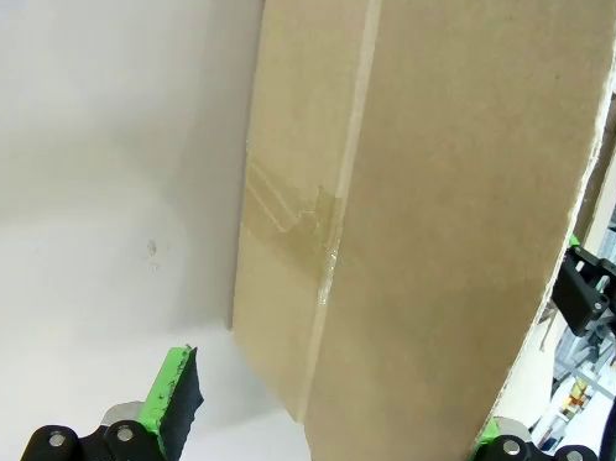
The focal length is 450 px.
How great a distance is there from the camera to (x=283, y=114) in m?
0.234

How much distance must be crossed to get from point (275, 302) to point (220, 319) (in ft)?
0.281

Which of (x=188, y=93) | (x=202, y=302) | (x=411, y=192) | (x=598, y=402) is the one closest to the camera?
(x=411, y=192)

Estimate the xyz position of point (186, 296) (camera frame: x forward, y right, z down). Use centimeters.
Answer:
(30.3, -8.5, 4.6)

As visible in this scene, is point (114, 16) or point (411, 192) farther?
point (114, 16)

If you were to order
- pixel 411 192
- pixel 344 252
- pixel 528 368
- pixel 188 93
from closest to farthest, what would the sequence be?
pixel 411 192, pixel 344 252, pixel 188 93, pixel 528 368

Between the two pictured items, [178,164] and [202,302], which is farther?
[202,302]

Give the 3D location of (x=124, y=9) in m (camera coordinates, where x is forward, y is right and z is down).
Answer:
(0.206, -0.096, -0.120)

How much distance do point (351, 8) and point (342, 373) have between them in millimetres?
161

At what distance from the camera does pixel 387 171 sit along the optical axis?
16.0 cm

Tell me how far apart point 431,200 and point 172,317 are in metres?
0.224

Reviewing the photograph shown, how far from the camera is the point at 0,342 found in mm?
234

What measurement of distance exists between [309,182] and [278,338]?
3.96 inches

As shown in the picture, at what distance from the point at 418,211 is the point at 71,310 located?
226 mm

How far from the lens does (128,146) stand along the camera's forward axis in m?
0.240

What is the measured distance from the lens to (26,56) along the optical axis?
0.187m

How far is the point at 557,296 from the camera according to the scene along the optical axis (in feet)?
0.935

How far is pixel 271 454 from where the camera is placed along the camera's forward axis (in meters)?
0.443

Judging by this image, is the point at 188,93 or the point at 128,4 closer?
the point at 128,4

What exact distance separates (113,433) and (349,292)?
0.120 m

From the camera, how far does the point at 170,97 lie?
0.243m

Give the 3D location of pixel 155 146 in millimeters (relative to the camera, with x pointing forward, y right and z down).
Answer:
(250, -89, -50)

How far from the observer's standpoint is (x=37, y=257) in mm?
231
